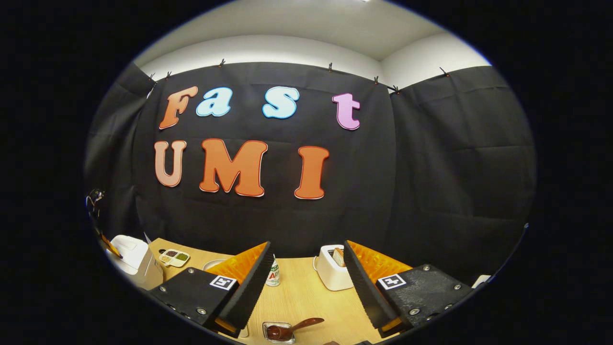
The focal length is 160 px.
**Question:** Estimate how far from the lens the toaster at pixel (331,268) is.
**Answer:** 44.8 centimeters.

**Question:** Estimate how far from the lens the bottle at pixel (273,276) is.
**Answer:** 44.8 centimeters.

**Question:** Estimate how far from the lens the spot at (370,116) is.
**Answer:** 89.3 centimeters.

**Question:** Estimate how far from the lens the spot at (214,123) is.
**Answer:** 68.2 centimeters.

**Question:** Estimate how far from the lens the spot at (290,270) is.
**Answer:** 59.2 centimeters.

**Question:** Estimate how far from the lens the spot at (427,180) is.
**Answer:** 71.2 centimeters.

